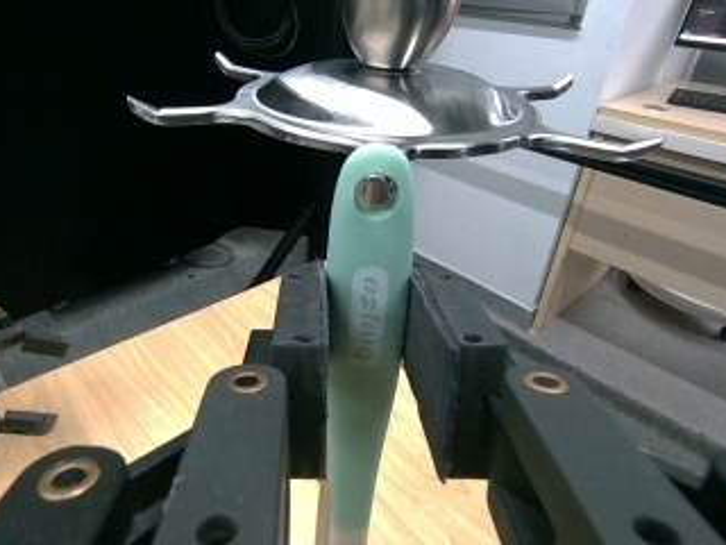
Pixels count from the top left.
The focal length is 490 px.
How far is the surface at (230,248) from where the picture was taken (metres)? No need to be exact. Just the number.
2.0
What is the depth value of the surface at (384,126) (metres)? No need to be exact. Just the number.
0.1
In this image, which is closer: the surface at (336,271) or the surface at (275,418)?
surface at (275,418)
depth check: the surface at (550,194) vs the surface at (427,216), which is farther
surface at (427,216)
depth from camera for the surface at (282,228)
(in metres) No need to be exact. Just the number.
2.1
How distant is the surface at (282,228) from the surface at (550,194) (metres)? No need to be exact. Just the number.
1.1
